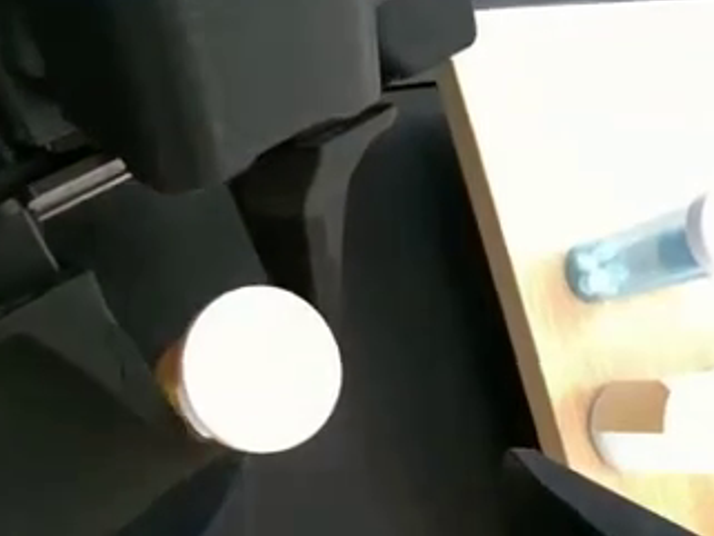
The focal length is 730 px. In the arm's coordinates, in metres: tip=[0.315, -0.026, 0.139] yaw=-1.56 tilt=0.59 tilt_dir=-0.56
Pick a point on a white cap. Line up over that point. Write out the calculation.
White cap: pixel (259, 370)
Where the gripper would land: (209, 475)
Gap right in the image ≈ 0.000 m
Gap up in the image ≈ 0.029 m
Image right, in the arm's axes = (cos(yaw), sin(yaw)) = (cos(-1.56), sin(-1.56)) = (0.011, -1.000)
Image up, in the arm's axes = (-sin(yaw), cos(yaw)) = (1.000, 0.011)
Move = gap right × image right + gap up × image up = 0.000 × (0.011, -1.000) + 0.029 × (1.000, 0.011) = (0.029, 0.000) m
Target = tip + move = (0.315, -0.026) + (0.029, 0.000) = (0.344, -0.026) m
Length of the move = √(0.029² + 0.000²) = 0.029 m
Lined up already (within 0.02 m)? 0.029 ≥ 0.02, so no
